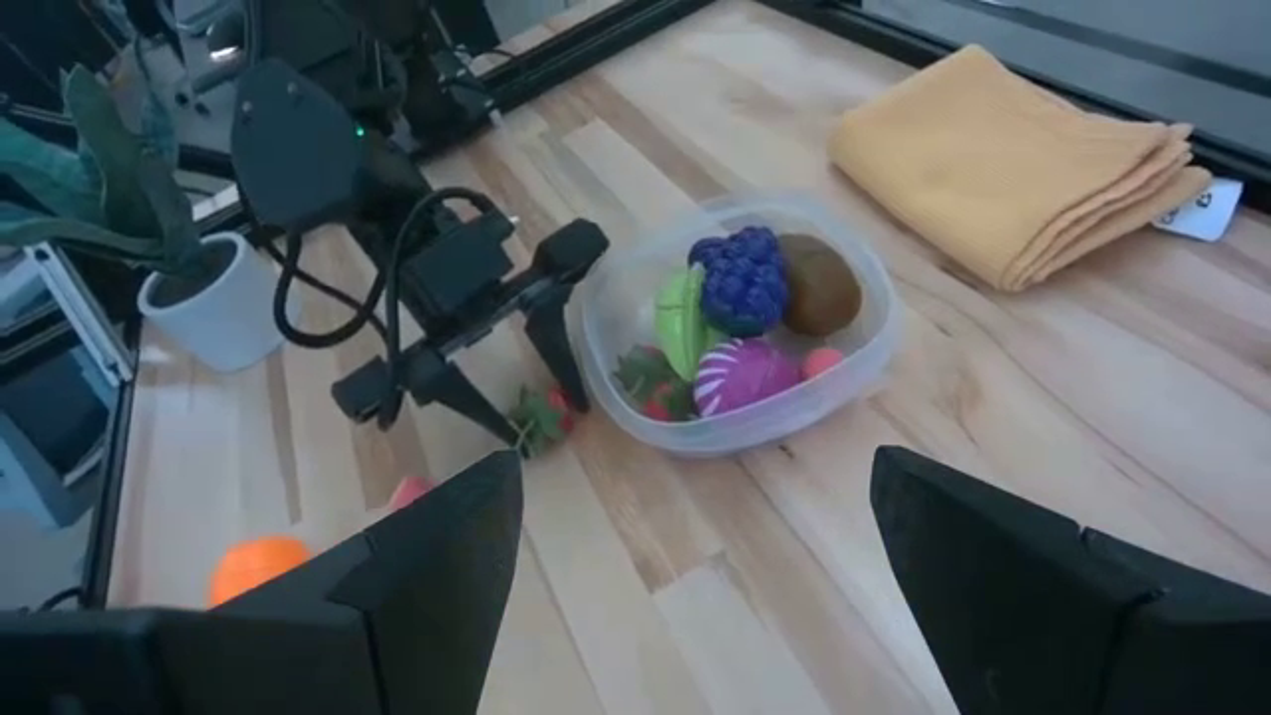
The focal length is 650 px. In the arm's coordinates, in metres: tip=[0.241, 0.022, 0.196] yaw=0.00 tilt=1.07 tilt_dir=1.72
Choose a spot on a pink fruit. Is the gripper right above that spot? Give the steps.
Pink fruit: pixel (747, 370)
Where the gripper would land: below the image
Error right in the image ≈ 0.000 m
Error up in the image ≈ 0.150 m
Image right, in the arm's axes = (cos(yaw), sin(yaw)) = (cos(0.00), sin(0.00)) = (1.000, 0.000)
Image up, in the arm's axes = (-sin(yaw), cos(yaw)) = (0.000, 1.000)
Move = error right · image right + error up · image up = 0.000 · (1.000, 0.000) + 0.150 · (0.000, 1.000) = (0.000, 0.150) m
Goal = tip + move = (0.241, 0.022) + (0.000, 0.150) = (0.241, 0.172) m
Distance to move = √(0.000² + 0.150²) = 0.150 m
Lined up (within 0.02 m)? 0.150 ≥ 0.02, so no
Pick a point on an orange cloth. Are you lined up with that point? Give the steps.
Orange cloth: pixel (1021, 177)
Where the gripper would land: below the image
Error right in the image ≈ 0.179 m
Error up in the image ≈ 0.282 m
Image right, in the arm's axes = (cos(yaw), sin(yaw)) = (cos(0.00), sin(0.00)) = (1.000, 0.000)
Image up, in the arm's axes = (-sin(yaw), cos(yaw)) = (0.000, 1.000)
Move = error right · image right + error up · image up = 0.179 · (1.000, 0.000) + 0.282 · (0.000, 1.000) = (0.179, 0.282) m
Goal = tip + move = (0.241, 0.022) + (0.179, 0.282) = (0.420, 0.304) m
Distance to move = √(0.179² + 0.282²) = 0.334 m
Lined up (within 0.02 m)? 0.334 ≥ 0.02, so no
